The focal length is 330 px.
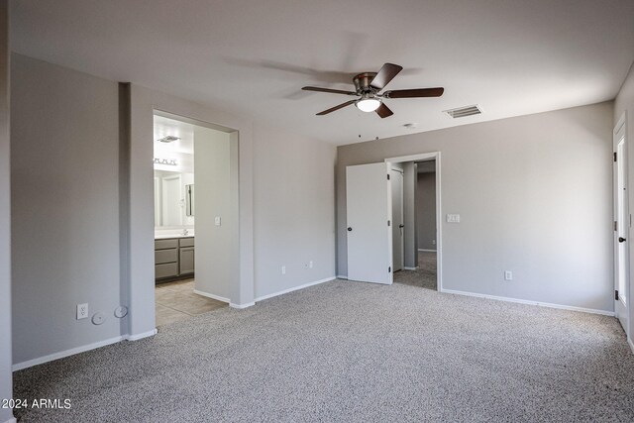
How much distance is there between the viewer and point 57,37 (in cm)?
232

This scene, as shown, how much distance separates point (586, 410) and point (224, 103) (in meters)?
4.00

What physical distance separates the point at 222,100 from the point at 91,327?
8.40 ft

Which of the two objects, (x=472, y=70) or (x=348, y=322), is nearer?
(x=472, y=70)

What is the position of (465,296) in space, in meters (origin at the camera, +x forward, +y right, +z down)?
(4.60, 2.08, 1.20)

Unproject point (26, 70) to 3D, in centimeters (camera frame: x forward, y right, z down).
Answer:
(259, -230, -111)

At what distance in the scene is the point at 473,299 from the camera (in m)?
4.44

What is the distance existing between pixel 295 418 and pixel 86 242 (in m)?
2.37

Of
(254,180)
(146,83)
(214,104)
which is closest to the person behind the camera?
(146,83)

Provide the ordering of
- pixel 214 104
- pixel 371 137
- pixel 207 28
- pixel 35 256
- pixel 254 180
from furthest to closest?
pixel 371 137 > pixel 254 180 > pixel 214 104 > pixel 35 256 > pixel 207 28

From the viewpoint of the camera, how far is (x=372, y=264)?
5.51 m

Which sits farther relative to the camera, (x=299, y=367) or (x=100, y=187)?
(x=100, y=187)

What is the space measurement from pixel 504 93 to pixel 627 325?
8.19 feet

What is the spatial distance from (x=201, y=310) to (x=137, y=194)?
174 centimetres

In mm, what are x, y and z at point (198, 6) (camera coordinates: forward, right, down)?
(1989, -718, -1244)

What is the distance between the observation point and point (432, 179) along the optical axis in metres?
9.88

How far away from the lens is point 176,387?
2.25 metres

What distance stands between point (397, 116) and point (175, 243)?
442cm

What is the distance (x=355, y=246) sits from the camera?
225 inches

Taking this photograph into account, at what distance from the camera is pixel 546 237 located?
161 inches

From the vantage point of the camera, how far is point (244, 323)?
11.7 ft

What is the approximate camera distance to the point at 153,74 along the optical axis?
2.96 m

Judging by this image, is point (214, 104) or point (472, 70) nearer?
point (472, 70)
